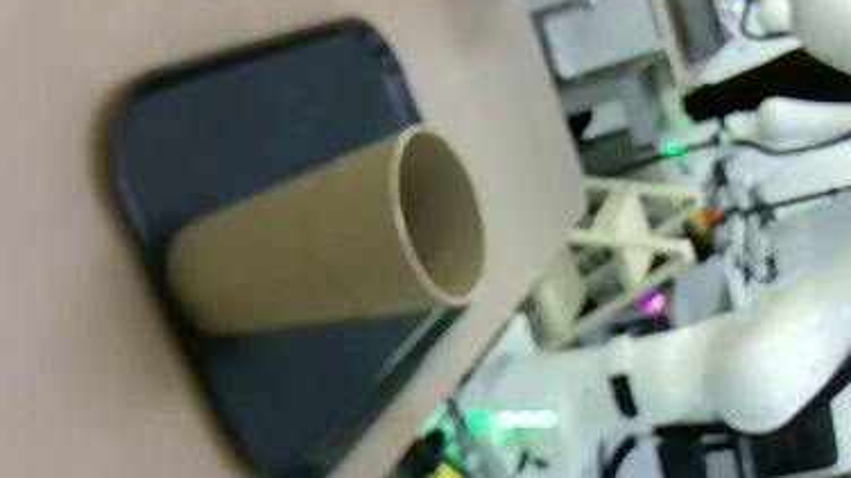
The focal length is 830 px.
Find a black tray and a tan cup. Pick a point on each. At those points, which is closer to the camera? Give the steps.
Black tray: pixel (222, 127), depth ≈ 48.8 cm
Tan cup: pixel (367, 236), depth ≈ 35.6 cm
Comparison: 35.6 < 48.8
Closer: tan cup
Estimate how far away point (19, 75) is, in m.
0.361
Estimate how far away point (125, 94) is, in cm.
40.9
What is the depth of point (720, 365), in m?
0.902
